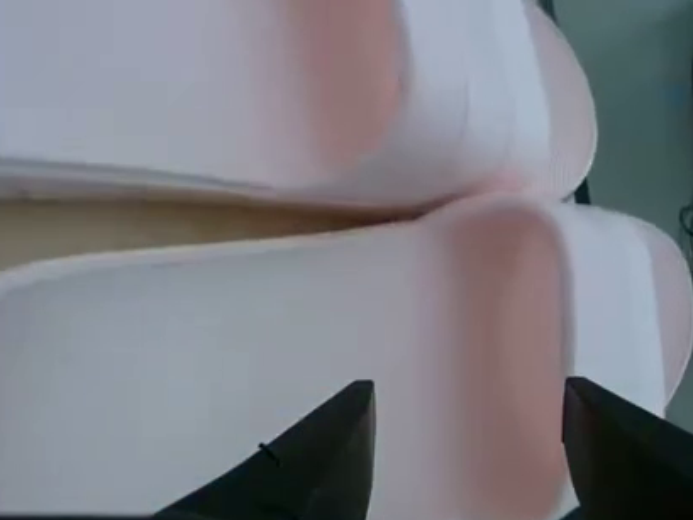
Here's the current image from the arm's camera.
Q1. Should the end effector go left or right so it's aligned with the pink slide at (36, 392)? Tell me briefly.
A1. Relative to my fingers, the pink slide at (36, 392) is on my left.

